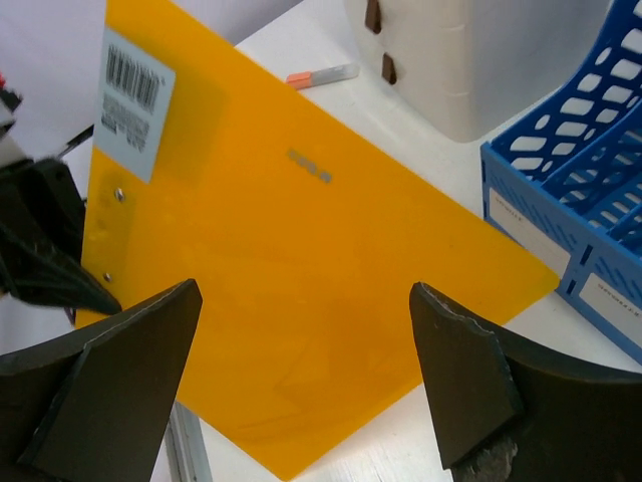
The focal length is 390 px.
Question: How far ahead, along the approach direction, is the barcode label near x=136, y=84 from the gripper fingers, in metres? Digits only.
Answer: 0.105

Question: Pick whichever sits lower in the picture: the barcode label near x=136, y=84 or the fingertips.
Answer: the fingertips

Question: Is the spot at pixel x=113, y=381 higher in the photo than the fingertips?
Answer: no

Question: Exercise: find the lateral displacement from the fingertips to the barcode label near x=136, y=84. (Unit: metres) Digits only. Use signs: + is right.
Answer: -0.087

